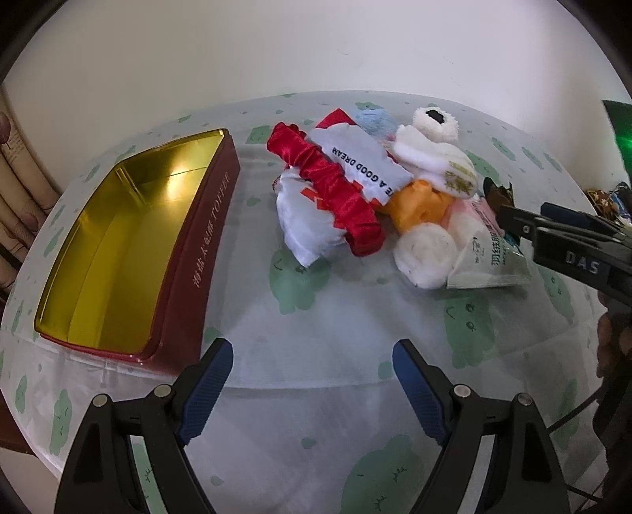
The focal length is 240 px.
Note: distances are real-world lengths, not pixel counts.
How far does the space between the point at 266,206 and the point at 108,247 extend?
0.651 feet

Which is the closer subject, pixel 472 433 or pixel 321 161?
pixel 472 433

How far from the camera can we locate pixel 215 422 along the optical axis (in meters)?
0.12

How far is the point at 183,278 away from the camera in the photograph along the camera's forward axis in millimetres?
133

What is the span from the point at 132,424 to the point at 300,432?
0.305 ft

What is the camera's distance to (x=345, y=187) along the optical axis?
0.13m

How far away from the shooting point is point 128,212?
0.23 metres

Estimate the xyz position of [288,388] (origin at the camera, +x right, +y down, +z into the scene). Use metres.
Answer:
(-0.014, 0.067, 0.131)

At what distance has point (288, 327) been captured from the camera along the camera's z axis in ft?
0.50

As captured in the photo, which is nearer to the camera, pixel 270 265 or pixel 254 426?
pixel 254 426

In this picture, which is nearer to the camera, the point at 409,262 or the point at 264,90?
the point at 409,262

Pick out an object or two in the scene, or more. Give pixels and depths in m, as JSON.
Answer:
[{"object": "white puff", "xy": [427, 253], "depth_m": 0.137}, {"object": "packet", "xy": [490, 257], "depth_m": 0.139}, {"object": "white towel", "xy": [431, 158], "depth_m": 0.132}, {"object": "white pouch", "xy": [304, 225], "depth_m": 0.142}, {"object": "red scrunchie", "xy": [336, 186], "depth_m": 0.136}, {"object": "tin", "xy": [130, 253], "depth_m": 0.204}]

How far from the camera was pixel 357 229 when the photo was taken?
0.415 ft

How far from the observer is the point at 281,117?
31.7cm

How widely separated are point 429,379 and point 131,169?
364mm

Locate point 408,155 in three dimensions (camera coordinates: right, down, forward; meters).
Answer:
(0.062, -0.075, 0.135)

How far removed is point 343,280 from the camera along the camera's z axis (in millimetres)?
165

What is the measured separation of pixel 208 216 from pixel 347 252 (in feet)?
0.36
